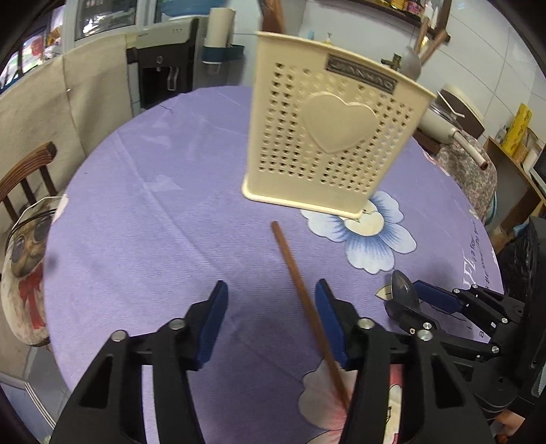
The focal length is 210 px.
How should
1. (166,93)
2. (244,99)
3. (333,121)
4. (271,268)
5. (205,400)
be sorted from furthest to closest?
(166,93) → (244,99) → (271,268) → (333,121) → (205,400)

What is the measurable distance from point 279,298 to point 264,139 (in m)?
0.12

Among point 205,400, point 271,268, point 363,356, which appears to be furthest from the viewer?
point 271,268

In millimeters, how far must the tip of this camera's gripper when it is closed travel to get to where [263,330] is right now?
35

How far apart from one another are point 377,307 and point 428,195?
0.25 meters

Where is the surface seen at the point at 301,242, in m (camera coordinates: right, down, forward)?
(0.025, 0.011, 0.185)

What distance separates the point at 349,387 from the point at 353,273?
9.8cm

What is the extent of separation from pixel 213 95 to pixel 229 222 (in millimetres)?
361

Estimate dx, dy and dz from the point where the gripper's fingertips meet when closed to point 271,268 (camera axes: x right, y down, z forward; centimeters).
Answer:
(0.0, -0.4, 3.4)

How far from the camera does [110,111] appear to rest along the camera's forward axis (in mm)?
574

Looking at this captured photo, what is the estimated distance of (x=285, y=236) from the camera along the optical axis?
0.19m

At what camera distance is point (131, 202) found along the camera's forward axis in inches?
7.07

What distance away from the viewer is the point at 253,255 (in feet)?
0.55

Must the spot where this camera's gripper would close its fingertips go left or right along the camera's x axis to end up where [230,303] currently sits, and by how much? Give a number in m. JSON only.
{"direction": "left", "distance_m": 0.030}

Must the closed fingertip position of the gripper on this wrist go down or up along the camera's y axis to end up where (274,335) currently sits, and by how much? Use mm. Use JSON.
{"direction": "down", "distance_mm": 38}

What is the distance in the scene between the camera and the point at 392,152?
0.15 meters

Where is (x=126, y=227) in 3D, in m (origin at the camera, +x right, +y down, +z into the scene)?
(-0.137, -0.002, 0.162)

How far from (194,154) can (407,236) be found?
28.2 centimetres

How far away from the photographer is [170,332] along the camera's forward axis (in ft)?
0.22

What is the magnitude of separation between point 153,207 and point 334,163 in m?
0.17

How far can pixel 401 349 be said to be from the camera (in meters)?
0.06

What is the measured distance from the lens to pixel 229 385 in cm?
10.5

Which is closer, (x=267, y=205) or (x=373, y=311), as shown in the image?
(x=373, y=311)

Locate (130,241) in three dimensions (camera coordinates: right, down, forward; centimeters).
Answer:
(-12.6, 1.0, 15.4)

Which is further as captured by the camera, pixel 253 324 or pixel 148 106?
pixel 148 106

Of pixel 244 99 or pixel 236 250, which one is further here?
pixel 244 99

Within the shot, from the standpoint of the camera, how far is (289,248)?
0.588 ft
